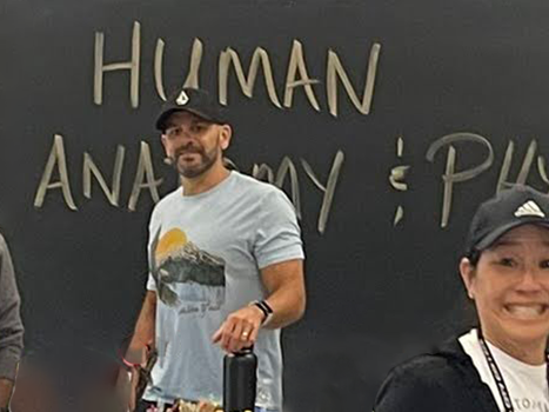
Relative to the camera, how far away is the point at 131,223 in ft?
14.2

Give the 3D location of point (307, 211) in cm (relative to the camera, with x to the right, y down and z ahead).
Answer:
(9, 1, 428)

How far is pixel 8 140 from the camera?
169 inches

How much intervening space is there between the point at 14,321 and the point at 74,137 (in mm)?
1043

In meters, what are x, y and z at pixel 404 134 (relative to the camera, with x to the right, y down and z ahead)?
(0.36, -0.20, 4.25)

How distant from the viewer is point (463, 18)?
426cm

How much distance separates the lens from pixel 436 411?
1.78 m

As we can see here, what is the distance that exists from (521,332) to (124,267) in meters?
2.53

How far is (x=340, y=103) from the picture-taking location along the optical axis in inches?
168

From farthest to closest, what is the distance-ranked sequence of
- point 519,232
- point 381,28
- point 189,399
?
1. point 381,28
2. point 189,399
3. point 519,232

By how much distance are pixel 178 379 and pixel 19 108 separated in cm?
121

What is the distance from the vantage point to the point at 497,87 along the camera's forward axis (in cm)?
426

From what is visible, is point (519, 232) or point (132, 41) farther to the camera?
point (132, 41)

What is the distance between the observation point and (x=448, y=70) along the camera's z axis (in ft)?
13.9

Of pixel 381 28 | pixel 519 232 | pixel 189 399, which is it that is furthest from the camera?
pixel 381 28

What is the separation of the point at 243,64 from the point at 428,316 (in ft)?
2.85

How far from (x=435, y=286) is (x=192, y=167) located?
3.77 feet

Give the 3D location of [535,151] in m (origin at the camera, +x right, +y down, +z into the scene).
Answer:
(0.72, -0.15, 4.25)

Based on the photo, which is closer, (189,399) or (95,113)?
(189,399)

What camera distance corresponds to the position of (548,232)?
1.90 meters

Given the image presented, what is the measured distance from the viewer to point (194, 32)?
168 inches

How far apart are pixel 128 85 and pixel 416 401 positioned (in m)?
2.62

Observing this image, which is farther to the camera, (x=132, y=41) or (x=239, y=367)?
(x=132, y=41)
